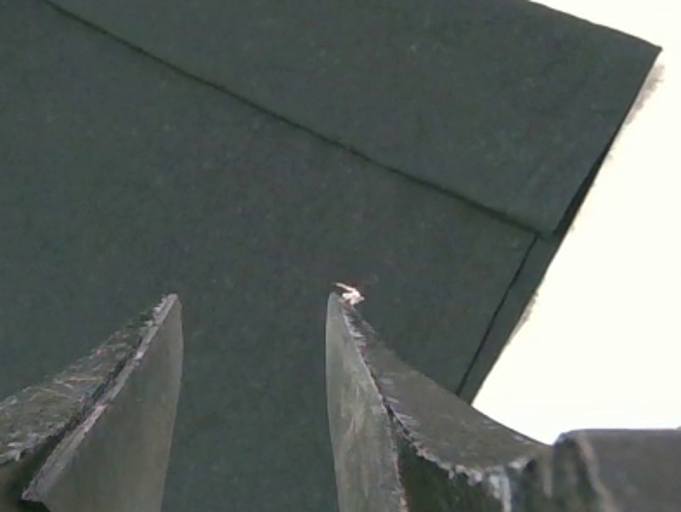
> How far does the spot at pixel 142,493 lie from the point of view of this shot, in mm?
Approximately 107 millimetres.
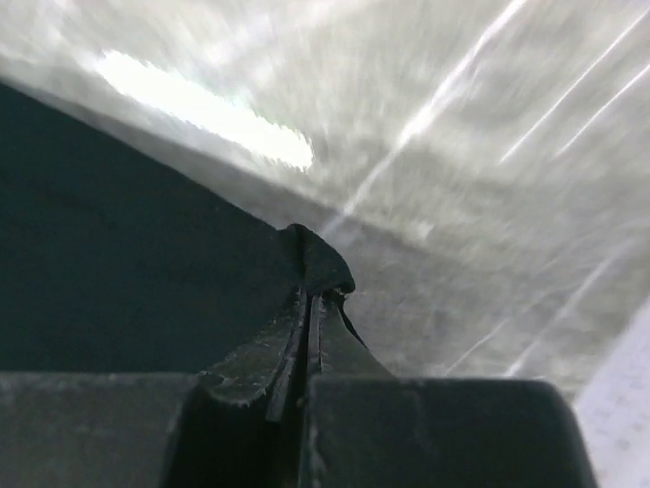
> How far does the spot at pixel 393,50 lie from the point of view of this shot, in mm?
Approximately 213 millimetres.
